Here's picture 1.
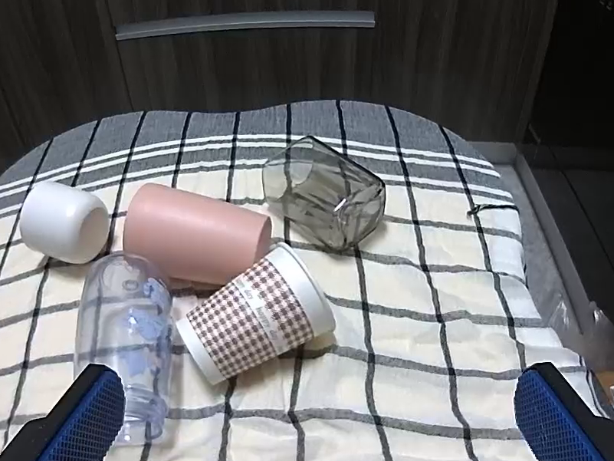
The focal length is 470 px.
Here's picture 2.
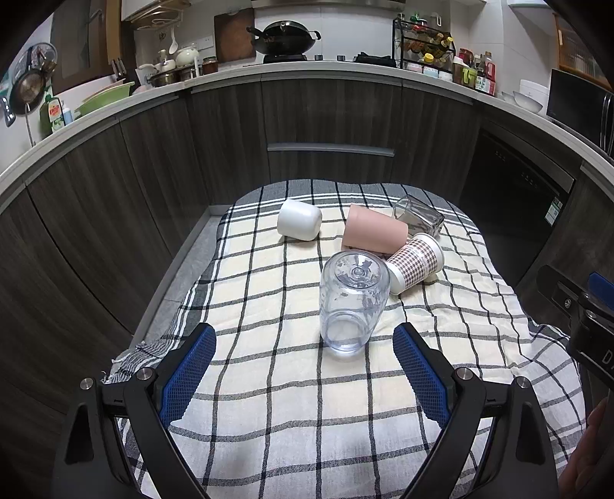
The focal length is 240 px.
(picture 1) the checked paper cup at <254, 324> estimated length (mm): 94
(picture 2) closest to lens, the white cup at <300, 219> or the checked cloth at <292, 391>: checked cloth
